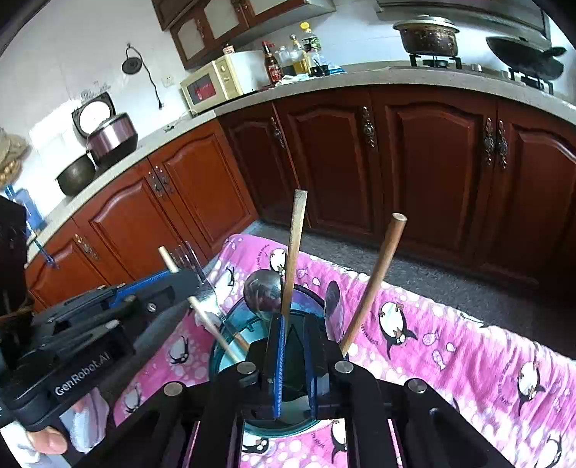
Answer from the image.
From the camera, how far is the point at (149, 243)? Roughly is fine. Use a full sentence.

The distance between the lens and the point at (149, 243) is 98 cm.

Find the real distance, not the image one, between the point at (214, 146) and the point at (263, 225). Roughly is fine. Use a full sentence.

The point at (214, 146) and the point at (263, 225) sit about 60 cm from each other.

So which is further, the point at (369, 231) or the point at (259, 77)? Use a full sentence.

Between the point at (259, 77) and the point at (369, 231), the one that lies farther from the camera is the point at (259, 77).

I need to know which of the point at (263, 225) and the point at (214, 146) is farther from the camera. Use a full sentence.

Of the pair the point at (263, 225) and the point at (214, 146), the one farther out is the point at (263, 225).

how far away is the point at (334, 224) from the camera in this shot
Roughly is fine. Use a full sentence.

The z-distance from the camera to the point at (334, 224) is 113 cm.

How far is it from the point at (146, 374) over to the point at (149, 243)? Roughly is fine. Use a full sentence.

The real-world distance between the point at (146, 374) and the point at (149, 243) is approximately 82 cm.

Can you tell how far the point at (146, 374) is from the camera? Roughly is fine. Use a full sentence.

Relative to the camera, the point at (146, 374) sits at a depth of 30 cm.

